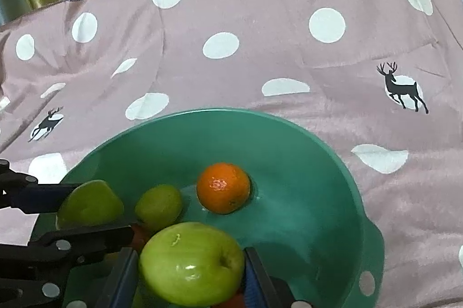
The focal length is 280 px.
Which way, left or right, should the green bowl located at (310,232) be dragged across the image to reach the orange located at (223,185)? left
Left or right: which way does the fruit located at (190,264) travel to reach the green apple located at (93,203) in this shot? left
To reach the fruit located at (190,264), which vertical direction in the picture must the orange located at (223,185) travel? down
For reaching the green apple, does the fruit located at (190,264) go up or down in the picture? up
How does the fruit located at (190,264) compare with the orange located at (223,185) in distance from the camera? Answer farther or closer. closer
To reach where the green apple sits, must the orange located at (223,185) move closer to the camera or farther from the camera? closer
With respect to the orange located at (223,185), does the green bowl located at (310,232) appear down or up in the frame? down
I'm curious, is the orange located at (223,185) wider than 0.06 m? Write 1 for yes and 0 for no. 0
